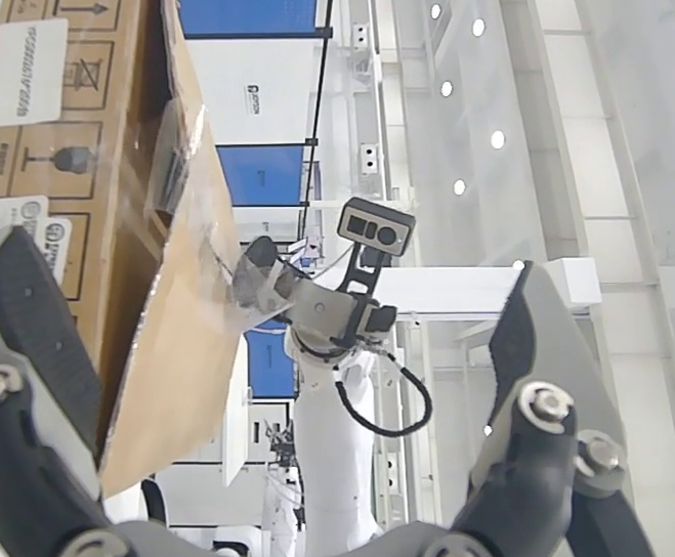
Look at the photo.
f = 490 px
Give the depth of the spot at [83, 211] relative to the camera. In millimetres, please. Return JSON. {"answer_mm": 168}
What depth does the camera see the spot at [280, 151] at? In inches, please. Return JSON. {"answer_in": 175.6}
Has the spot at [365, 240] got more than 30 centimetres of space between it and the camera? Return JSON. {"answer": true}
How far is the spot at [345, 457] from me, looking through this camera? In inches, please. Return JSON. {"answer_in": 20.0}
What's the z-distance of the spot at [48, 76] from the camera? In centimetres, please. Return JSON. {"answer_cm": 17.7}
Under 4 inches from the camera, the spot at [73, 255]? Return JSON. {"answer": false}
